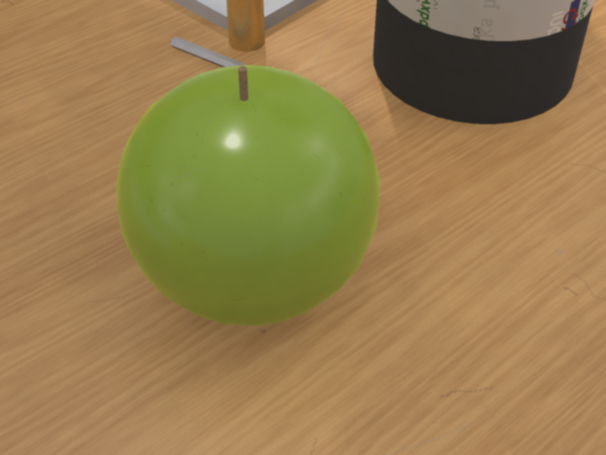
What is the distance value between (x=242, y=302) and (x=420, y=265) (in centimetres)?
8.1

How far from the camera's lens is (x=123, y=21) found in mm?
425

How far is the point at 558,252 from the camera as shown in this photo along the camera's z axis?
32.3 centimetres

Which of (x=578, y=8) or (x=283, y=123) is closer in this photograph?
(x=283, y=123)

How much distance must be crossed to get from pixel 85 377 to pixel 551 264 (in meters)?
0.16

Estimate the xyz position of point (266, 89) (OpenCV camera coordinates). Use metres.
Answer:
(-0.011, -0.040, 0.265)

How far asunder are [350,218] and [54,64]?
198 mm

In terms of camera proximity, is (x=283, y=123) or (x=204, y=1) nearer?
(x=283, y=123)

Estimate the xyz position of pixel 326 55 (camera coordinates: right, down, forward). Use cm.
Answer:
(1.0, -7.6, 40.7)

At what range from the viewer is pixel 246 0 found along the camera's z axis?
390mm

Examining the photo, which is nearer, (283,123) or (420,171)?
(283,123)

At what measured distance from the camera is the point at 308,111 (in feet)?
0.86

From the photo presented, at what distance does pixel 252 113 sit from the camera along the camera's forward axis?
25.7cm

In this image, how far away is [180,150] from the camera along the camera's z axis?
0.25 meters

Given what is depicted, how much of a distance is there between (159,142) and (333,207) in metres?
0.05

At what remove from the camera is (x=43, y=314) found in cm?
30.2

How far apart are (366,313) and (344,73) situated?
0.439 ft

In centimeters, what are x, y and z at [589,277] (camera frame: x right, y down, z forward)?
(9.8, 1.7, 31.4)

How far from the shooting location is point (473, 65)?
1.161 ft

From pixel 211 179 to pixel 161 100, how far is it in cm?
3.9

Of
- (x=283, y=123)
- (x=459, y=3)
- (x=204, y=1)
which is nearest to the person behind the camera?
(x=283, y=123)

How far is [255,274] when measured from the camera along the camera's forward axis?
0.835 feet

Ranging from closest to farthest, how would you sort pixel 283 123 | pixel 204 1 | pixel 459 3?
pixel 283 123, pixel 459 3, pixel 204 1
